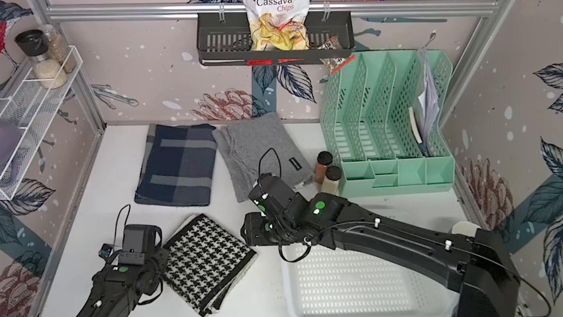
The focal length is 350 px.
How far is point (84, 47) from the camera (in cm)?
105.9
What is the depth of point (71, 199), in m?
1.101
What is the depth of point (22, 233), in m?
0.885
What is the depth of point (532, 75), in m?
0.850
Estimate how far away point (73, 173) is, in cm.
114.9
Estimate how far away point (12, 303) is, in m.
0.835
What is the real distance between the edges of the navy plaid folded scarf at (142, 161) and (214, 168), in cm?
22.8
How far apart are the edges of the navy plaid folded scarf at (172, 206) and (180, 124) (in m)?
0.306
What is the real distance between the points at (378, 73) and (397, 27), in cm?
14.2
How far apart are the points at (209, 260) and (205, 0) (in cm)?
68.8
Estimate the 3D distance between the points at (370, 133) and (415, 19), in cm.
36.9
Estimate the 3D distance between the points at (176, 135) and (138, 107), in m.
0.186
